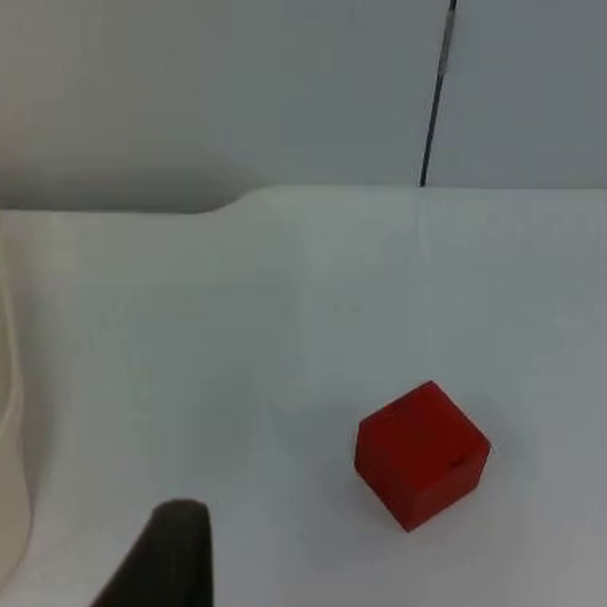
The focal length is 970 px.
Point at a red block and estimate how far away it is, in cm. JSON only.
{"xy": [420, 454], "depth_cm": 51.1}
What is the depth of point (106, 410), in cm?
59.5
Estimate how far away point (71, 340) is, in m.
0.631
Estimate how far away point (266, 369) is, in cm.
61.3
